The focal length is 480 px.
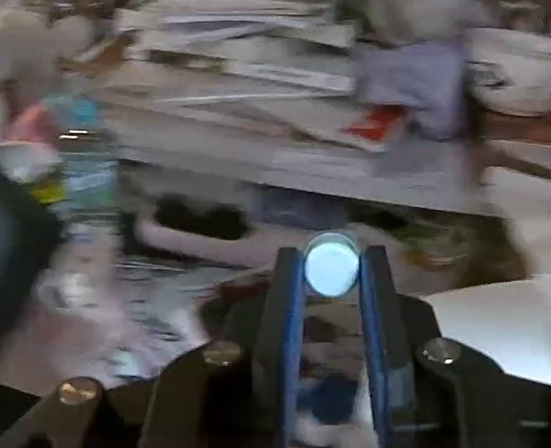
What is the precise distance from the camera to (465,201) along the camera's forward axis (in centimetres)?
35.5

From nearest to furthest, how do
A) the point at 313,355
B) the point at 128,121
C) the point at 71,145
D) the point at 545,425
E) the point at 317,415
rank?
1. the point at 545,425
2. the point at 317,415
3. the point at 313,355
4. the point at 71,145
5. the point at 128,121

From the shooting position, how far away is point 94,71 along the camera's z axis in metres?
0.50

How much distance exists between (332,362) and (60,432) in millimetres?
283

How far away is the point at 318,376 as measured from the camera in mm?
319

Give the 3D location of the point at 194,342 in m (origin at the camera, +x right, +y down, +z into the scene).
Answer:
(-0.052, 0.076, 0.294)

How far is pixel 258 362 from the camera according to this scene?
84 millimetres

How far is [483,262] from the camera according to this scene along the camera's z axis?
1.337 feet

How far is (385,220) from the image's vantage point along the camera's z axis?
17.90 inches

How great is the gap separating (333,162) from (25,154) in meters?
0.27

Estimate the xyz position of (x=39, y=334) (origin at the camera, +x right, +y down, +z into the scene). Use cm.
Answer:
(-17.1, 8.6, 31.1)

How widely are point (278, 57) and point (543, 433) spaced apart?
1.359 feet

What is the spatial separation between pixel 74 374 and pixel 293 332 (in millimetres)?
255

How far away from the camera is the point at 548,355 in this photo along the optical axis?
16.2 cm

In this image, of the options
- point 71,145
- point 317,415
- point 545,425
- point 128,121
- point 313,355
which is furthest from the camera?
point 128,121

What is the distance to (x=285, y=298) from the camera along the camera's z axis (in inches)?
3.92

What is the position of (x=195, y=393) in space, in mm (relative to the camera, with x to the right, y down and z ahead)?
(-13, 27, 73)

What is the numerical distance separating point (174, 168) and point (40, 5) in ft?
1.25

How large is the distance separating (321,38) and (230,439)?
0.43m

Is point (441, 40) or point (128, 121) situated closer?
point (441, 40)

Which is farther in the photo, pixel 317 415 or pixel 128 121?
pixel 128 121

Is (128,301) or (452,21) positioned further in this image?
(452,21)

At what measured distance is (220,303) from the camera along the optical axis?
0.31 meters
